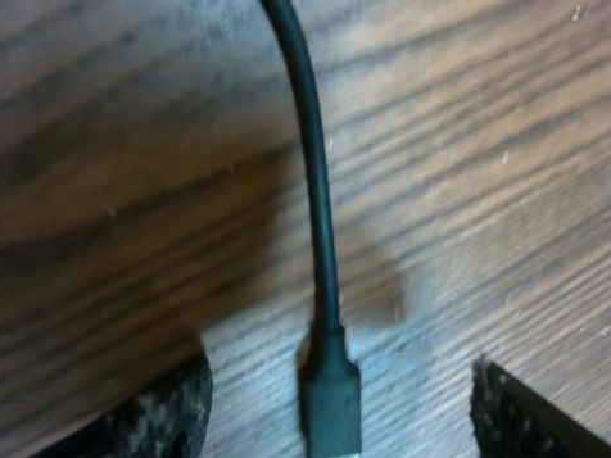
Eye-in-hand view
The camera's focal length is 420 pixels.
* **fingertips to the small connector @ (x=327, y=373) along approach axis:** 0.6 centimetres
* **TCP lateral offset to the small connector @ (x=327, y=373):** left: 0.3 centimetres
